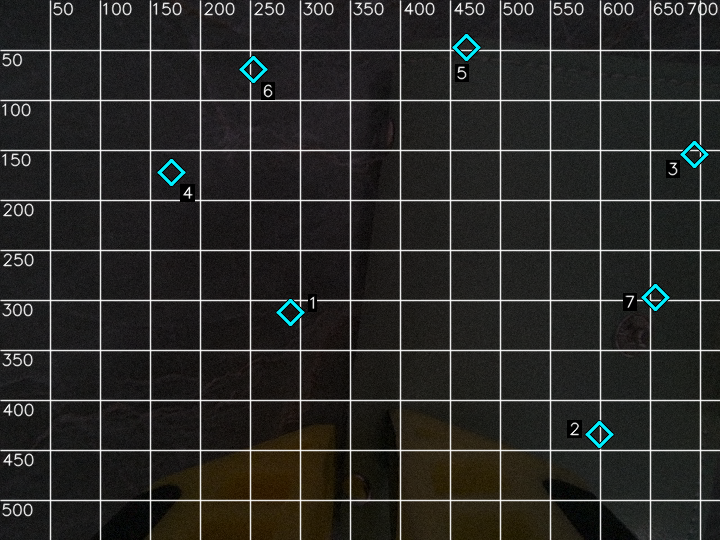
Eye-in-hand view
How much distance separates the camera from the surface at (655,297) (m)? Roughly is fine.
Roughly 0.09 m from the viewpoint.
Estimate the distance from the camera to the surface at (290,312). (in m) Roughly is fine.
Close to 0.09 m.
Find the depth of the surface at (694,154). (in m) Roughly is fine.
That's 0.09 m.
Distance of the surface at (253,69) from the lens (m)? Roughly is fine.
Estimated at 0.08 m.
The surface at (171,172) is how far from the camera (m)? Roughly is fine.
That's 0.08 m.
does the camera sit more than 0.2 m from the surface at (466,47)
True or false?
false
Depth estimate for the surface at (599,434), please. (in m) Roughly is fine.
Close to 0.09 m.
